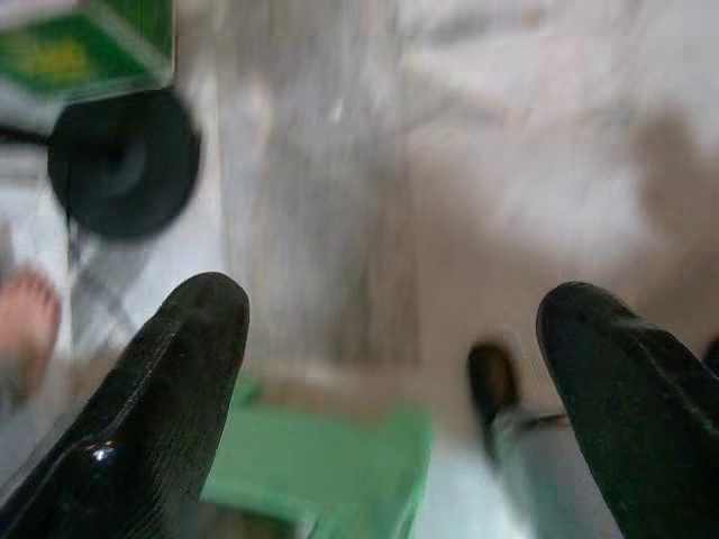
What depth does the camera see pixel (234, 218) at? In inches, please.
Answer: about 29.7 inches
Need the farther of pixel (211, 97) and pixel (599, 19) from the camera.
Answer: pixel (211, 97)
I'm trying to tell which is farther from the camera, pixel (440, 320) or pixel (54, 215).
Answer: pixel (54, 215)
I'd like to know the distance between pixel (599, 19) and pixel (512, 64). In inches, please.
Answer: about 5.1 inches
